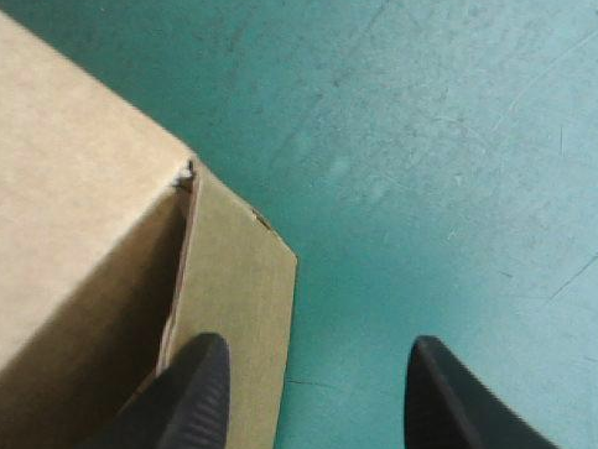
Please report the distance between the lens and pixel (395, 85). 27.8cm
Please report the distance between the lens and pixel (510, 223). 27.1cm
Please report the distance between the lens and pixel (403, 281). 28.0cm
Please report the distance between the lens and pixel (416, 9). 27.5cm
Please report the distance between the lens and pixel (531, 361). 27.1cm
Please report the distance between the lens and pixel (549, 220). 26.9cm
